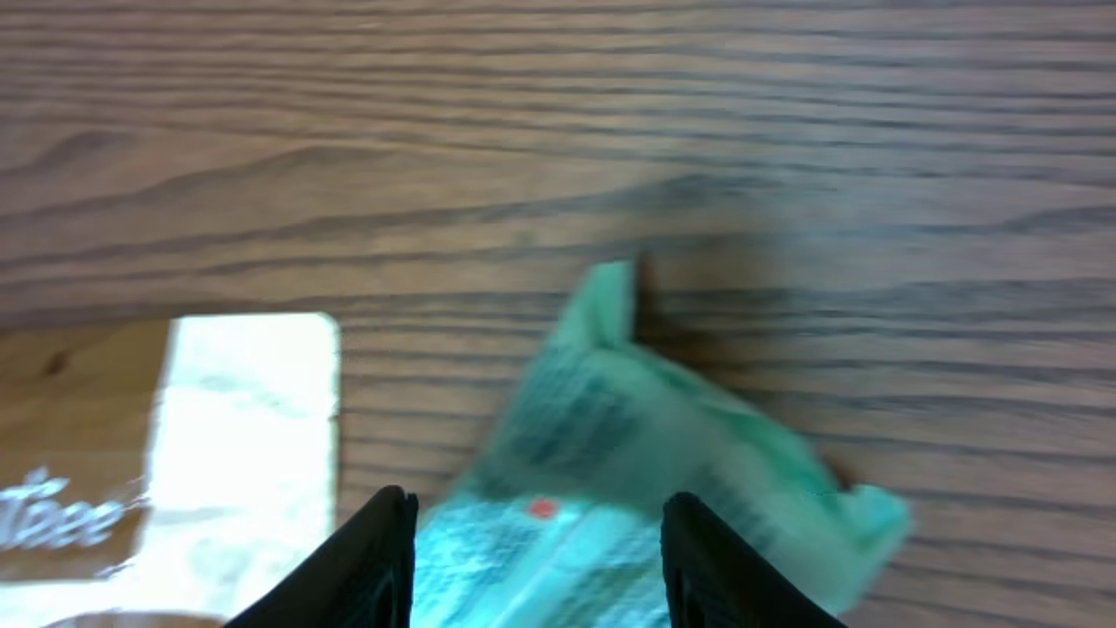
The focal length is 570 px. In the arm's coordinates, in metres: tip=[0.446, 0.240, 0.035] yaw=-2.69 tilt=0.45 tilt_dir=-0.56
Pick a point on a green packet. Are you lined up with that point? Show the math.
Green packet: at (621, 433)
Going straight down, the gripper lands at: (575, 483)
Offset right in the image ≈ 0.009 m
Offset up in the image ≈ 0.010 m
Image right, in the arm's axes = (cos(yaw), sin(yaw)) = (cos(-2.69), sin(-2.69)) = (-0.900, -0.436)
Image up, in the arm's axes = (-sin(yaw), cos(yaw)) = (0.436, -0.900)
Move = offset right * image right + offset up * image up = 0.009 * (-0.900, -0.436) + 0.010 * (0.436, -0.900) = (-0.004, -0.013) m
Target = tip + move = (0.446, 0.240) + (-0.004, -0.013) = (0.442, 0.227) m
Distance to move = sqrt((-0.004)^2 + (-0.013)^2) = 0.014 m
Lined up (within 0.02 m)? 0.014 < 0.02, so yes
